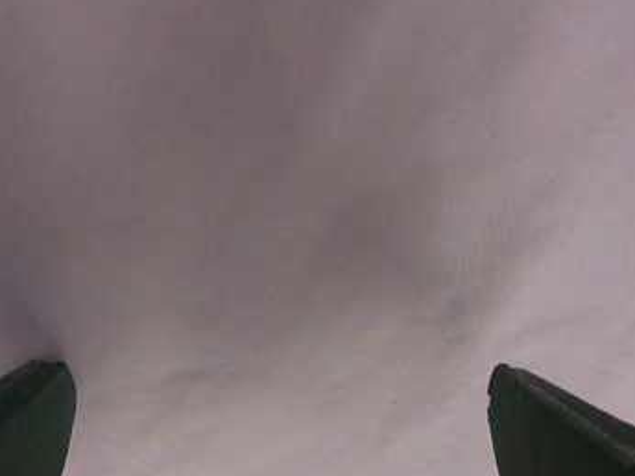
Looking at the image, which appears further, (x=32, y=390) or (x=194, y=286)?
(x=194, y=286)

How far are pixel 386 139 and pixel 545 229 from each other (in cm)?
4.8

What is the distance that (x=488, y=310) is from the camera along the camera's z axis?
176 mm

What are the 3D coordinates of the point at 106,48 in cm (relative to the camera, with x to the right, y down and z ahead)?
(-3.6, -3.2, 12.5)

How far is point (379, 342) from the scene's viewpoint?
0.560 feet

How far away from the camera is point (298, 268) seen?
156 millimetres

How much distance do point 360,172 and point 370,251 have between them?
1.9 centimetres

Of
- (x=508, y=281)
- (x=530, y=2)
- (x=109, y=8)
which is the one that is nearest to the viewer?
(x=109, y=8)

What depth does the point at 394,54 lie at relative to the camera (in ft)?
0.46

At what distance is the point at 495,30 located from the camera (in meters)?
0.14

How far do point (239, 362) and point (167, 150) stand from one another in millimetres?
52

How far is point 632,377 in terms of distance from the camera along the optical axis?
20.3cm

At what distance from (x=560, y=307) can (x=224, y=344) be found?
0.09 meters

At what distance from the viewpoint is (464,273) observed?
16.9cm

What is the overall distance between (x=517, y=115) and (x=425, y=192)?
0.081ft

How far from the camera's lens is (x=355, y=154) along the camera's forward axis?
148 millimetres

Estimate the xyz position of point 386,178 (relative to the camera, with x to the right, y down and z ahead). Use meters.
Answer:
(0.014, -0.012, 0.152)

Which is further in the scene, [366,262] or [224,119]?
[366,262]

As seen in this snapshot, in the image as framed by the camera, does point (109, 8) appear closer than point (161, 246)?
Yes

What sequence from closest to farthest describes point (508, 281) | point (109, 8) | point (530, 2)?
point (109, 8)
point (530, 2)
point (508, 281)

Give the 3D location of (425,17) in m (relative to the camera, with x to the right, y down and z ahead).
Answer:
(0.020, -0.041, 0.139)

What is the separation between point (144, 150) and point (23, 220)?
2.6 cm

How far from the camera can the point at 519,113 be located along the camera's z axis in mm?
154
